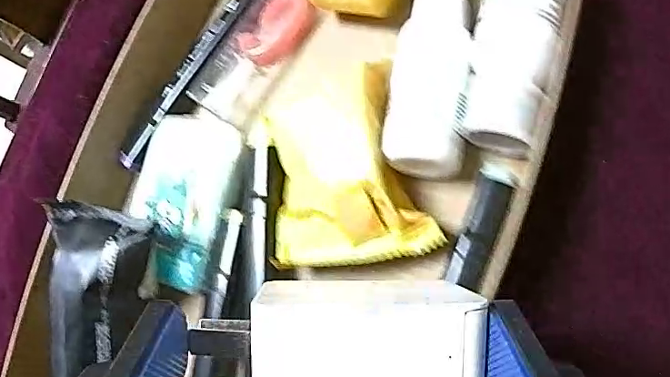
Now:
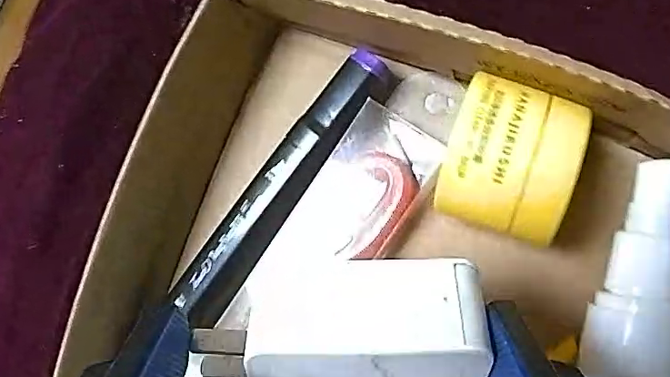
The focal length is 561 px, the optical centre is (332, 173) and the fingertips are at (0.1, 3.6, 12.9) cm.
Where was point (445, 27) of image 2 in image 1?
out of view
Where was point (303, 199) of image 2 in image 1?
[245, 28]
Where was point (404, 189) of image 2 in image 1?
[301, 8]
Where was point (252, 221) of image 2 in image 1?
[212, 46]
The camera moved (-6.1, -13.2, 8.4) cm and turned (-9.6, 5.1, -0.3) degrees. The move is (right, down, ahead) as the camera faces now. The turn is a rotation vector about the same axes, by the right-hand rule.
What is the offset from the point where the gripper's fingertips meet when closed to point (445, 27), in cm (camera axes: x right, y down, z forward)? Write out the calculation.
Same point in image 1: out of view, so can't triangulate
Depth by eye: about 14.2 cm
Right of the camera: about 3.0 cm
Down from the camera: about -3.8 cm
From the fingertips = (right, down, depth) - fingertips = (3.0, -3.8, 14.2) - (0.1, 3.6, 12.9) = (2.9, -7.4, 1.3) cm
Is that point where the fingertips would close? no
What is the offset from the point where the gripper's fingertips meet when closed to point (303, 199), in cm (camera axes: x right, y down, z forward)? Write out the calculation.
Same point in image 1: (245, 28)
Lens distortion: small
With the camera's turn undone = (245, 28) rotated by (9.6, -5.1, 0.3) degrees = (187, -82)
Disparity in y = -82 - 199 = -281 px
Pixels from centre = -82 - 173 = -255 px
Depth = (focal length * move down - pixels from centre * move ahead) / disparity = (561 * (-13.2) - (-255) * 8.4) / (-281) = (-7405.2 - (-2142)) / (-281) = -5263.2 / (-281) = 18.7 cm
Right of the camera = (x - centre x) * depth / focal length = (303 - 332) * 18.7 / 561 = -1.0 cm
Down from the camera = (y - centre y) * depth / focal length = (199 - 173) * 18.7 / 561 = 0.9 cm
From the fingertips = (right, down, depth) - fingertips = (-1.0, 0.9, 18.7) - (0.1, 3.6, 12.9) = (-1.1, -2.7, 5.8) cm
Is that point where the fingertips would close? no
